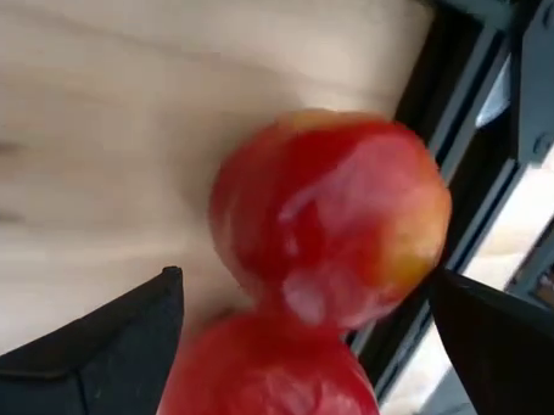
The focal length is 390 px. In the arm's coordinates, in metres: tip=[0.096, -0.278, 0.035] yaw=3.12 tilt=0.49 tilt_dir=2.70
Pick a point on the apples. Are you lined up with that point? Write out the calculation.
Apples: pixel (334, 225)
Going straight down, the gripper lands at: (313, 281)
Offset right in the image ~ 0.002 m
Offset up in the image ~ 0.022 m
Image right, in the arm's axes = (cos(yaw), sin(yaw)) = (cos(3.12), sin(3.12)) = (-1.000, 0.022)
Image up, in the arm's axes = (-sin(yaw), cos(yaw)) = (-0.022, -1.000)
Move = offset right * image right + offset up * image up = 0.002 * (-1.000, 0.022) + 0.022 * (-0.022, -1.000) = (-0.002, -0.022) m
Goal = tip + move = (0.096, -0.278) + (-0.002, -0.022) = (0.094, -0.300) m
Distance to move = sqrt((-0.002)**2 + (-0.022)**2) = 0.022 m
Lined up (within 0.02 m)? 0.022 >= 0.02, so no
